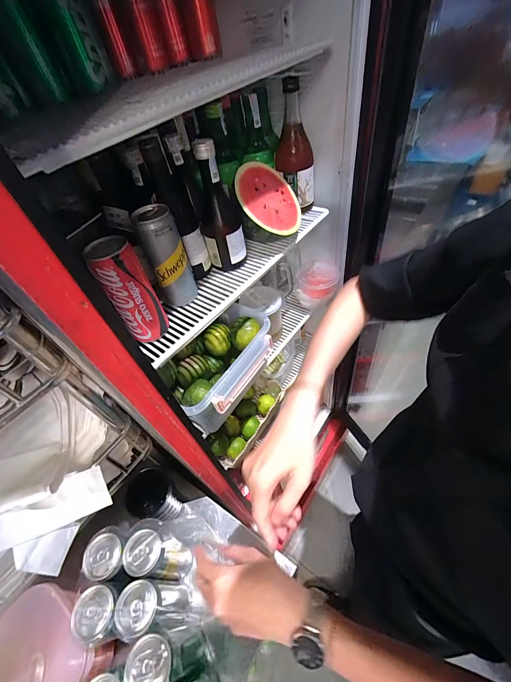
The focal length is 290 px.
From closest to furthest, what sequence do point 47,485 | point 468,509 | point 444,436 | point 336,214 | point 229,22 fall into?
point 468,509 < point 444,436 < point 47,485 < point 229,22 < point 336,214

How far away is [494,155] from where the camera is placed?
4.751ft

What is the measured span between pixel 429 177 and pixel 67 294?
1768 millimetres

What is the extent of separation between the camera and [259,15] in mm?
475

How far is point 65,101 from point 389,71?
1.689 ft

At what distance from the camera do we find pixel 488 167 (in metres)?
1.472

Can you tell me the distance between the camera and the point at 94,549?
0.416 m

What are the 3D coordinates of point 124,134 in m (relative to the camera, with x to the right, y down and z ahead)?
(-0.120, -0.189, 0.267)

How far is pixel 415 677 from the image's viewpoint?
0.252m

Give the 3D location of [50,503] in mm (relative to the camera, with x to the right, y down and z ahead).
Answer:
(-303, 240, 432)

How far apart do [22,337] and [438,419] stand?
17.29 inches

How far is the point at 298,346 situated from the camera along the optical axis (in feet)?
3.121

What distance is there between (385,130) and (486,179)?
143.3cm

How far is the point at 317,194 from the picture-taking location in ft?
2.046

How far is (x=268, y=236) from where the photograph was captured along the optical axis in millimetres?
514

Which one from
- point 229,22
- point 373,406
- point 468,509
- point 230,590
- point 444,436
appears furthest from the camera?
point 373,406

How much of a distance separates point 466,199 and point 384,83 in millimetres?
1411

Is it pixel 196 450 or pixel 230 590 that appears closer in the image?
pixel 230 590

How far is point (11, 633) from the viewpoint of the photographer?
1.334 feet

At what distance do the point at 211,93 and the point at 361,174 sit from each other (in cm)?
36.2

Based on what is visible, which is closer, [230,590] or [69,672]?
[230,590]

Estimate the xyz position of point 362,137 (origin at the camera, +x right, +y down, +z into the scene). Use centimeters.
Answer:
(18.8, -35.8, 51.4)

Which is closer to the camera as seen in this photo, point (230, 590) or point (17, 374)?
point (230, 590)
